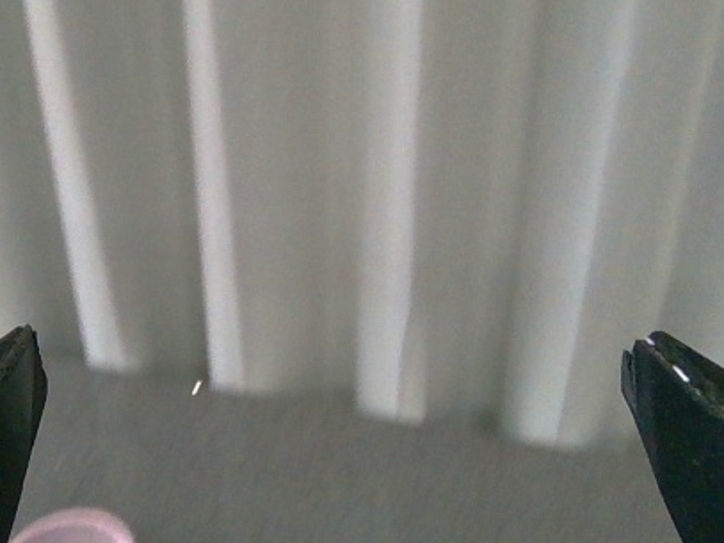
Question: How far is the pink cup located at x=93, y=538 from where the picture was taken? [cm]
Answer: About 45.3 cm.

Question: Compared with the jaws, is the pink cup located at x=93, y=538 on the left or the right?
Answer: Left.

